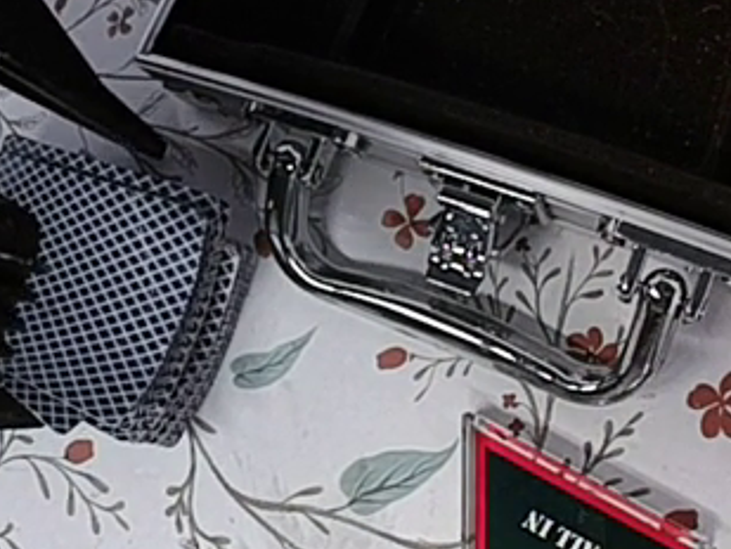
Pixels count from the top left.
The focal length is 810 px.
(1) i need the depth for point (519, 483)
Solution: Approximately 18.6 centimetres.
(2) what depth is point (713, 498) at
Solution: Looks like 17.5 centimetres.
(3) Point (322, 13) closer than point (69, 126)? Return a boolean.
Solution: True
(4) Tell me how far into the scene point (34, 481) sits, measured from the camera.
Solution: That's 23.2 centimetres.
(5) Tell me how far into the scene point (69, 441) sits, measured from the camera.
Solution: 23.1 centimetres.
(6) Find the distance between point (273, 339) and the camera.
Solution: About 21.7 centimetres.
